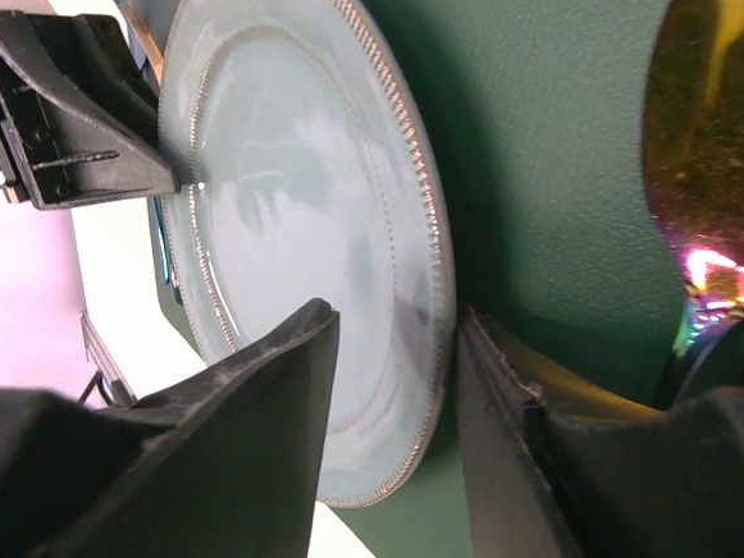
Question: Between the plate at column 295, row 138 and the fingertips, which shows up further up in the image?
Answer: The plate at column 295, row 138

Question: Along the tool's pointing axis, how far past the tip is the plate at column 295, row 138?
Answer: 7.6cm

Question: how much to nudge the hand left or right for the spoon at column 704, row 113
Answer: Right by 5.7cm

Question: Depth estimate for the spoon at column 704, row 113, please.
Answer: 8.9cm

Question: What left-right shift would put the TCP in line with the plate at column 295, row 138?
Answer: Left by 3.9cm

